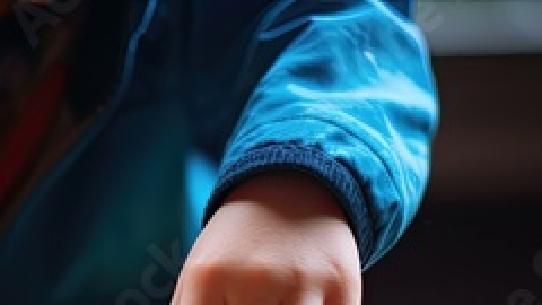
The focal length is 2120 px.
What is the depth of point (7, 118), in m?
1.108
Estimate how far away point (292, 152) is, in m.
0.886
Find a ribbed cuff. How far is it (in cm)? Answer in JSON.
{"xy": [310, 168], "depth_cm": 88.1}
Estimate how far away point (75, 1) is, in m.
1.079
